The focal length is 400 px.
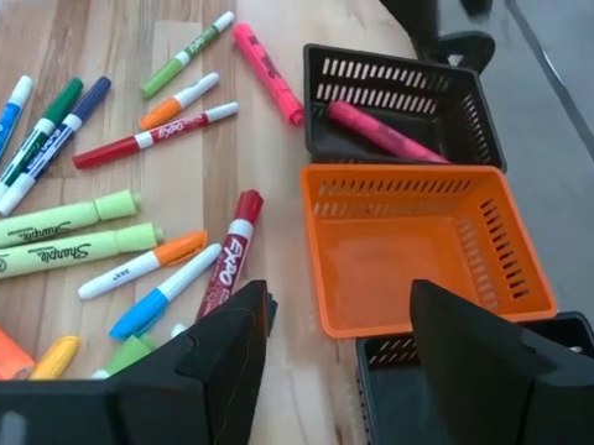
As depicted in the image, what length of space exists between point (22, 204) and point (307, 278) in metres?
0.203

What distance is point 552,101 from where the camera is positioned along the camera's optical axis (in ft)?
6.068

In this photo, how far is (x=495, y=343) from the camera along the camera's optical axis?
0.225 ft

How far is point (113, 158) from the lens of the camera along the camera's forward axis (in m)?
0.302

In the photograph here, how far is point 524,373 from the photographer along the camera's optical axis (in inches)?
2.35

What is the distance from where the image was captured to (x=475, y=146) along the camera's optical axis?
33.2 centimetres

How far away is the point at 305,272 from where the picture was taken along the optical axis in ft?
0.949

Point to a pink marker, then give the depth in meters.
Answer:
[386, 129], 0.345 meters

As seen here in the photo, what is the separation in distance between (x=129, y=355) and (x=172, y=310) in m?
0.039

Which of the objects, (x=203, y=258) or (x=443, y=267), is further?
(x=443, y=267)

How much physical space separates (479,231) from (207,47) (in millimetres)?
293

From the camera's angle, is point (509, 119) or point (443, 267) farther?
point (509, 119)

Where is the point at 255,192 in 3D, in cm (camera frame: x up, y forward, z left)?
(2.2, 29.5, 3.0)

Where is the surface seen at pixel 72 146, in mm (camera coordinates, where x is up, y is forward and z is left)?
(58, 304, 170)

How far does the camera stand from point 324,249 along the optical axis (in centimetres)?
29.8

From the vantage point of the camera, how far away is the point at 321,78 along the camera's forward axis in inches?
13.55

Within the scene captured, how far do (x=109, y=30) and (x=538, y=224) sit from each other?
1.545 meters

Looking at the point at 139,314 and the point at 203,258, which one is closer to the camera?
the point at 139,314
